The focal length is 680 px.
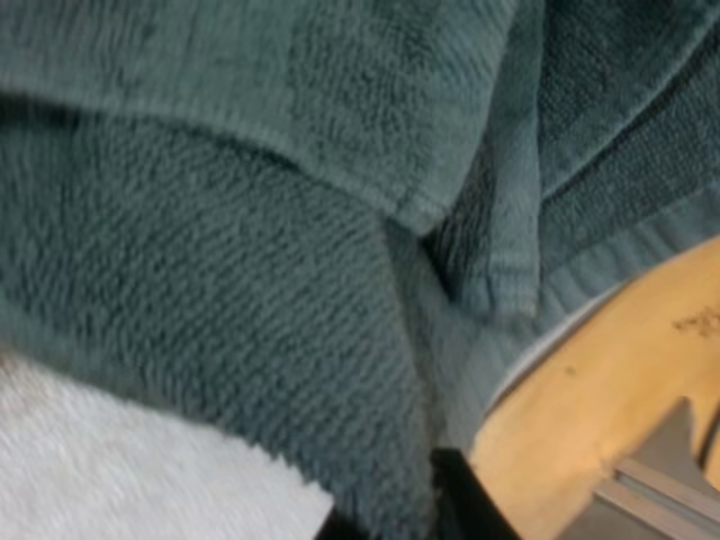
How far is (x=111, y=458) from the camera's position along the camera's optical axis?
20.7 centimetres

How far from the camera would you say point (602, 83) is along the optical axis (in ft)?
0.691

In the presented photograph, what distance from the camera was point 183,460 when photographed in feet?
0.731

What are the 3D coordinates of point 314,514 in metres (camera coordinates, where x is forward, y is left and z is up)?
(0.263, 0.023, -0.089)

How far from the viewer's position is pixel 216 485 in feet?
0.765

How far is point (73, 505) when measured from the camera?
20.5cm

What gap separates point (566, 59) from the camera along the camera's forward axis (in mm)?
210

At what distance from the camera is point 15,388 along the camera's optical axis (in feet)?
0.604

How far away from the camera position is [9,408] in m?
0.185

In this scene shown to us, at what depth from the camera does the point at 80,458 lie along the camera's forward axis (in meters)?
0.201

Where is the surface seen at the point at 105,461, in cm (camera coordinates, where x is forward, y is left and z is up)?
(20.6, 8.0, -5.4)

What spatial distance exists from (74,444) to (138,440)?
1.9cm

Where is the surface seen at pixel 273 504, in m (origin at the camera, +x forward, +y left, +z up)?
(0.250, 0.037, -0.081)
